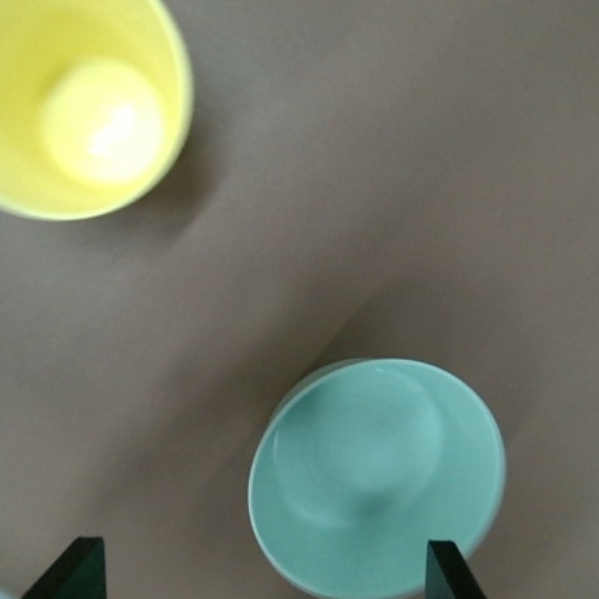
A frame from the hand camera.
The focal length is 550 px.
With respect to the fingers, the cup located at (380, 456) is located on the right.
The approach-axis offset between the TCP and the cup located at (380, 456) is 10.6cm.
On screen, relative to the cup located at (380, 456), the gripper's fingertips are lower.
